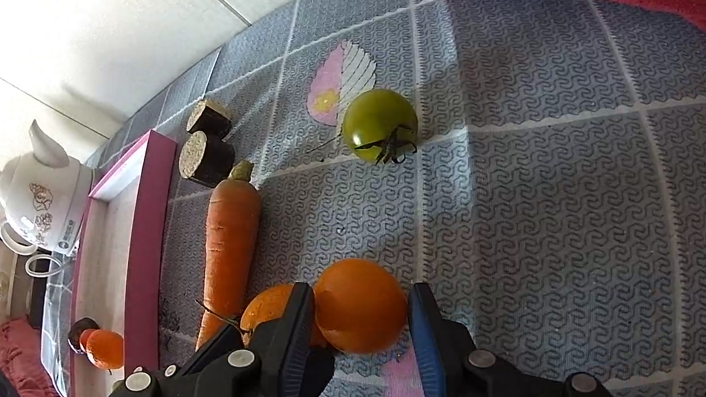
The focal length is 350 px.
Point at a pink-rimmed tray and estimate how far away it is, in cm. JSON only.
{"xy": [117, 265], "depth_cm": 29.1}
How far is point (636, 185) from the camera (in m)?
0.101
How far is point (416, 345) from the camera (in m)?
0.102
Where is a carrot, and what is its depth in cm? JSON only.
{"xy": [233, 211], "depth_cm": 17.5}
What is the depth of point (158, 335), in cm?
21.6
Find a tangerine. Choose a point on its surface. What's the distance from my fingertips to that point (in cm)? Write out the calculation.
Where the fingertips would meet: pixel (363, 295), depth ~ 12.9 cm
Tangerine: pixel (360, 301), depth ~ 10.8 cm
Ahead = object depth - fingertip depth = 10.8 - 12.9 = -2.1 cm
Right of the fingertips ~ -0.1 cm
Down from the fingertips ~ -0.4 cm
Straight-line distance = sqrt(ahead**2 + right**2 + down**2) = sqrt((-2.1)**2 + (-0.1)**2 + (-0.4)**2) = 2.1 cm
